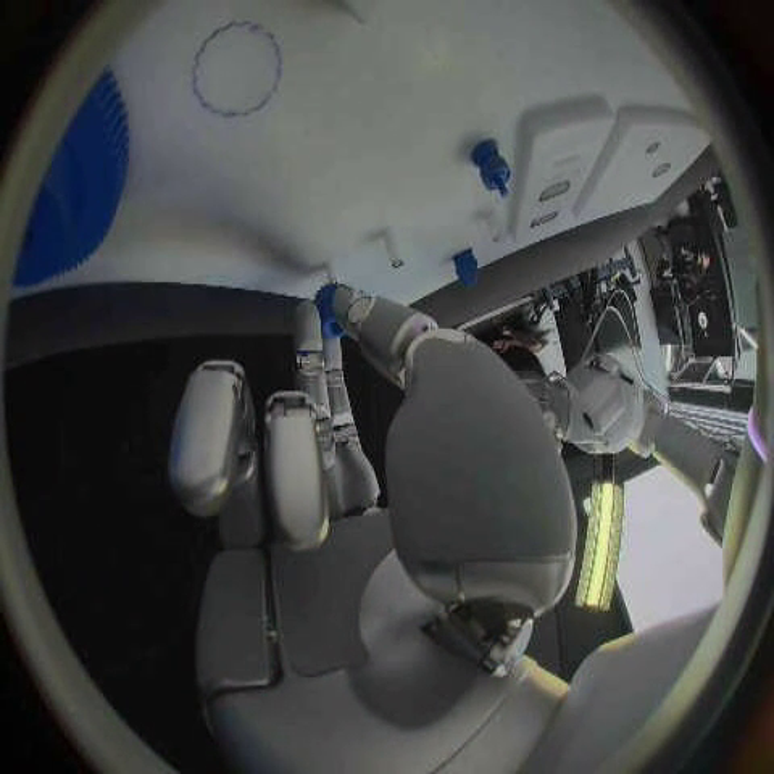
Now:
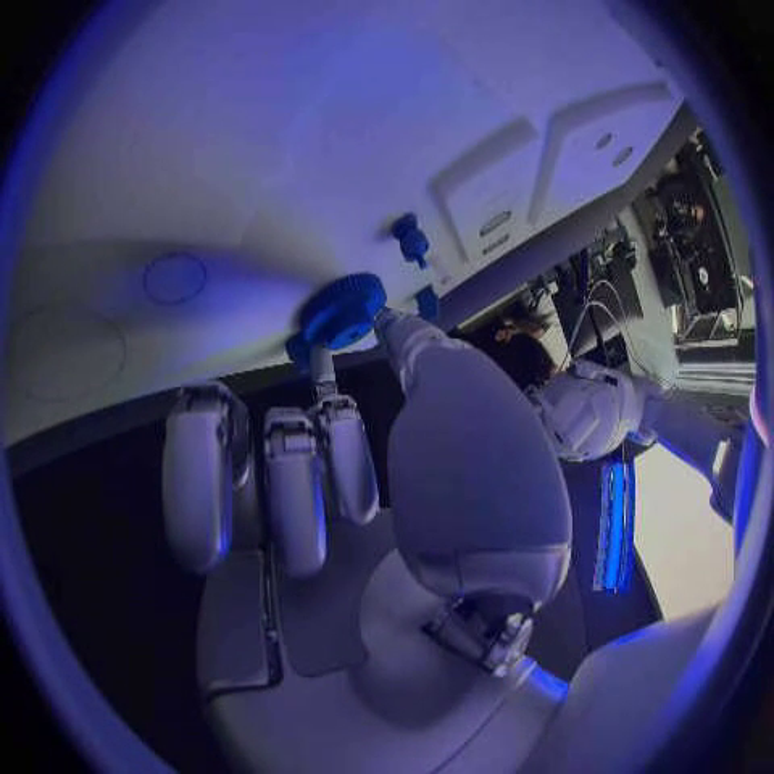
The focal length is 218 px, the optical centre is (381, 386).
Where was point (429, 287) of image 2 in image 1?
[470, 251]
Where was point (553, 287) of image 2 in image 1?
[556, 305]
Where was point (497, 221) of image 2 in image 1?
[556, 190]
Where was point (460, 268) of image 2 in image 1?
[502, 239]
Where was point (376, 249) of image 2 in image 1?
[452, 167]
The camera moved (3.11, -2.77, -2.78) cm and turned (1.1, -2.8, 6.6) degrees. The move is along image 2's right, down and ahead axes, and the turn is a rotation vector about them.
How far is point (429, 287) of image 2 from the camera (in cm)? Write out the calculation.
Same point in image 1: (470, 251)
Lens distortion: too large to triangulate
Depth ≈ 19.8 cm
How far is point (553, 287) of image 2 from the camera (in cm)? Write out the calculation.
Same point in image 1: (556, 305)
Lens distortion: too large to triangulate
Depth ≈ 97.6 cm
